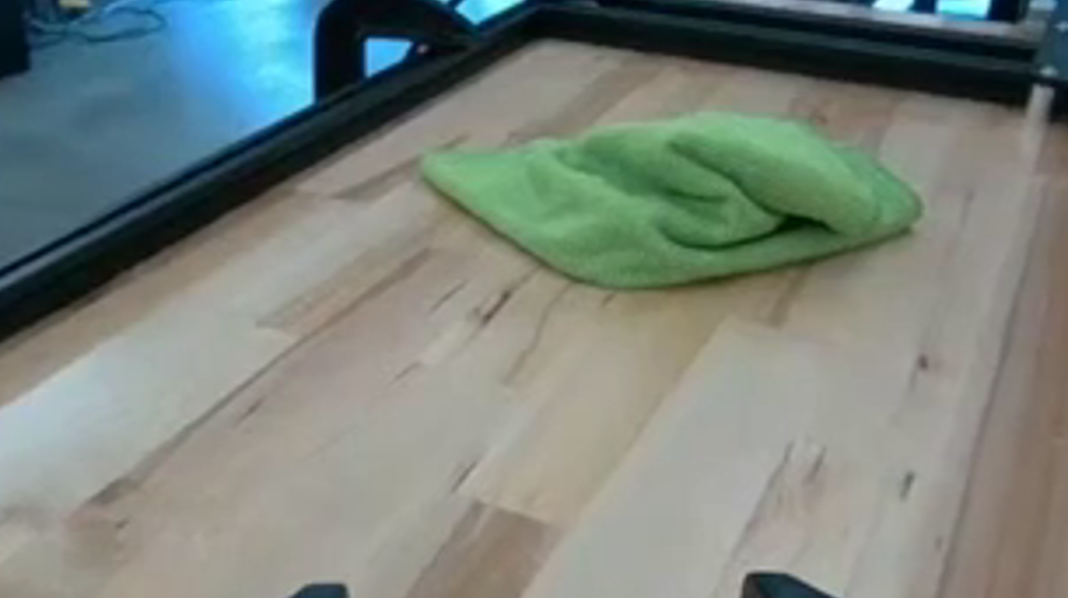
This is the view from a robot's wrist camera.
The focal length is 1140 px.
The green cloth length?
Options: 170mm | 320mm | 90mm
170mm
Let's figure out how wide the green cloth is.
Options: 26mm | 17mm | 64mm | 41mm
64mm
